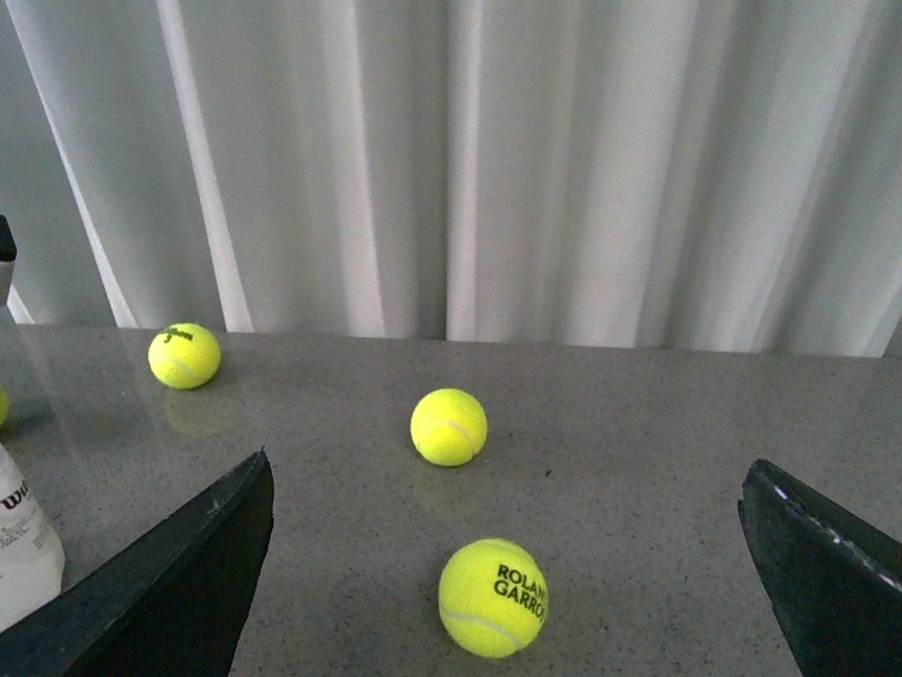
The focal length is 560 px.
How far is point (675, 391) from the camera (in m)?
0.61
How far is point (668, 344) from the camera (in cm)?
73.9
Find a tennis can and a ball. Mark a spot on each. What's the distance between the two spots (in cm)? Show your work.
Tennis can: pixel (21, 535), depth: about 32.9 cm
Ball: pixel (492, 598), depth: about 31.9 cm
Offset in the image plane: about 27.9 cm
Depth offset = 32.9 - 31.9 = 1.0 cm
Straight-line distance = sqrt(offset in the image plane^2 + depth offset^2) = sqrt(27.9^2 + 1.0^2) = 27.9 cm
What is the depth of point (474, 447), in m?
0.48
